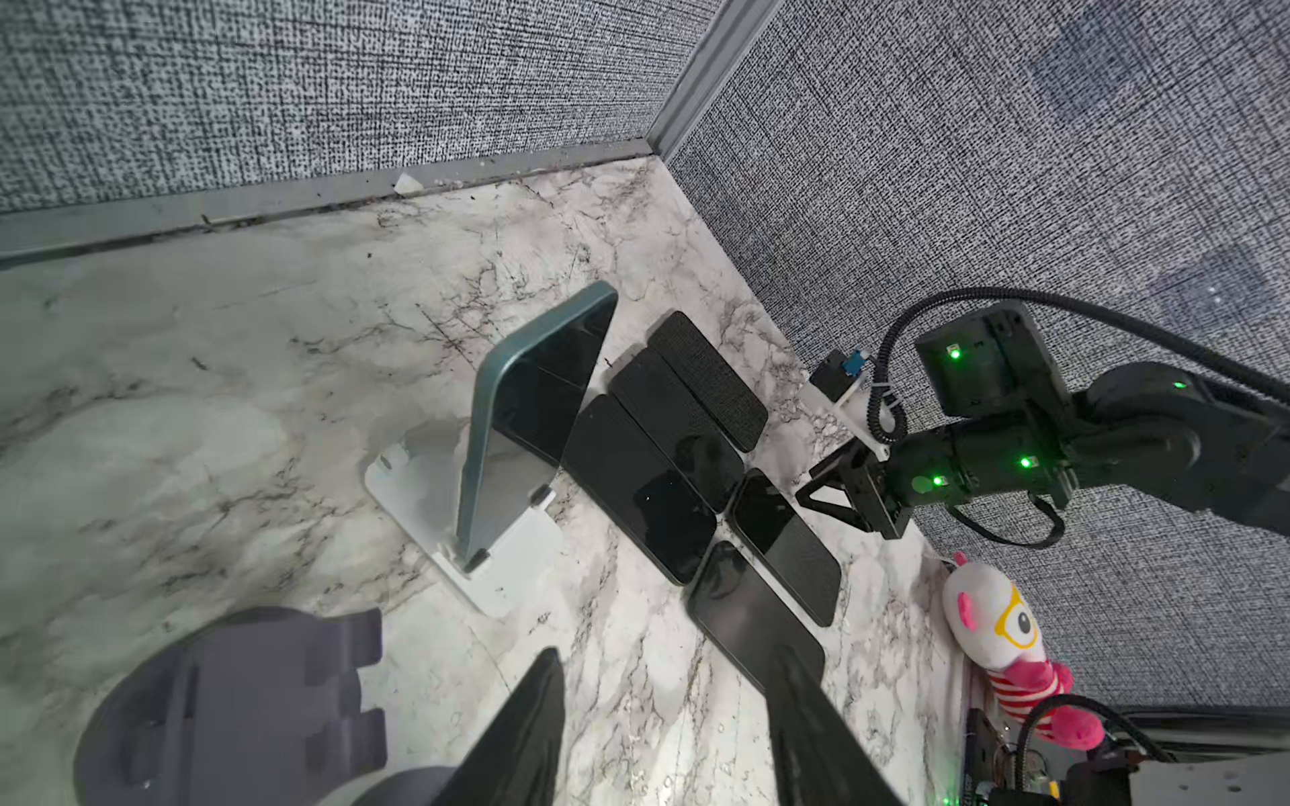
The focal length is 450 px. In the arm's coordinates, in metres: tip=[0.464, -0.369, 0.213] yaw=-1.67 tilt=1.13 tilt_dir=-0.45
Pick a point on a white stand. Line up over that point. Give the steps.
White stand: at (414, 471)
Spot straight below the gripper: (433, 698)
Error right in the image ≈ -0.038 m
Error up in the image ≈ 0.104 m
Image right, in the arm's axes = (cos(yaw), sin(yaw)) = (cos(-1.67), sin(-1.67)) = (-0.099, -0.995)
Image up, in the arm's axes = (-sin(yaw), cos(yaw)) = (0.995, -0.099)
Move = error right × image right + error up × image up = -0.038 × (-0.099, -0.995) + 0.104 × (0.995, -0.099) = (0.107, 0.028) m
New position = tip + move = (0.464, -0.369) + (0.107, 0.028) = (0.571, -0.341) m
Distance to move = √(0.107² + 0.028²) = 0.111 m
Lined up already (within 0.02 m)? 0.111 ≥ 0.02, so no
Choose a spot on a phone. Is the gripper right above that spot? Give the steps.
Phone: at (736, 608)
Spot straight below the gripper: (433, 698)
Error right in the image ≈ 0.215 m
Error up in the image ≈ 0.059 m
Image right, in the arm's axes = (cos(yaw), sin(yaw)) = (cos(-1.67), sin(-1.67)) = (-0.099, -0.995)
Image up, in the arm's axes = (-sin(yaw), cos(yaw)) = (0.995, -0.099)
Move = error right × image right + error up × image up = 0.215 × (-0.099, -0.995) + 0.059 × (0.995, -0.099) = (0.037, -0.220) m
New position = tip + move = (0.464, -0.369) + (0.037, -0.220) = (0.501, -0.589) m
Distance to move = √(0.037² + (-0.220)²) = 0.223 m
Lined up (within 0.02 m)? 0.223 ≥ 0.02, so no
